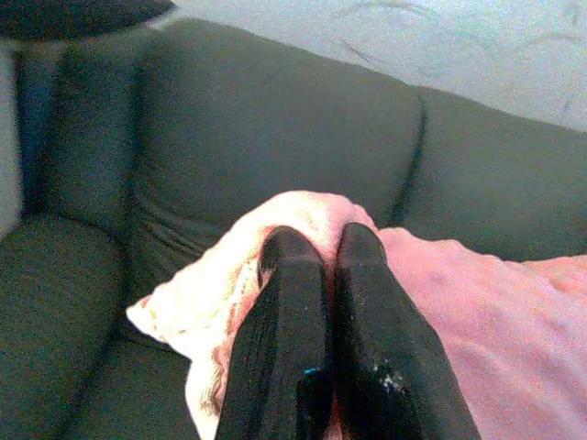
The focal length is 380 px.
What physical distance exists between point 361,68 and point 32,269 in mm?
622

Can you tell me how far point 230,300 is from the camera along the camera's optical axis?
4.69 inches

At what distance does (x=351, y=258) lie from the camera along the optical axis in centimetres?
8.1

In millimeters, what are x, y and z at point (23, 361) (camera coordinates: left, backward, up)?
(296, -395, -150)

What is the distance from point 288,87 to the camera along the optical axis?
23.65 inches

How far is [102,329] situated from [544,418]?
1.910 feet

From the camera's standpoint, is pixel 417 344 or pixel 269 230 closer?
pixel 417 344

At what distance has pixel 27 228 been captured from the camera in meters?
0.547

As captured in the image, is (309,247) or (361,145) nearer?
(309,247)

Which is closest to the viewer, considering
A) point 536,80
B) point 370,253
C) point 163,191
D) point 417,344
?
point 417,344

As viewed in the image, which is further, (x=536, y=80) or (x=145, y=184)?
(x=536, y=80)

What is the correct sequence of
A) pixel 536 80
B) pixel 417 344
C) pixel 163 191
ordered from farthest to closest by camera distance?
pixel 536 80, pixel 163 191, pixel 417 344

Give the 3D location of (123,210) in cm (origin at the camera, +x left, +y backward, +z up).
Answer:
(29.5, -61.9, 1.8)

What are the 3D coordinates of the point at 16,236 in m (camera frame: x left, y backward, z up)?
(0.404, -0.524, -0.021)

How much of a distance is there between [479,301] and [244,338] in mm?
80

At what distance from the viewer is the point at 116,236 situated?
62.7 cm

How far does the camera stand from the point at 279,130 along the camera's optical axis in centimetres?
59.1

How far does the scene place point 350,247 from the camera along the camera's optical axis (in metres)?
0.089

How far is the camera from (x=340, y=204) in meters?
0.115

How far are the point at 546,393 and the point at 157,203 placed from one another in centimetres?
57.7

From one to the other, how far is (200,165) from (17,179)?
0.887ft

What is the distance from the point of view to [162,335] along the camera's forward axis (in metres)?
0.150

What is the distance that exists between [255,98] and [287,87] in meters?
0.058
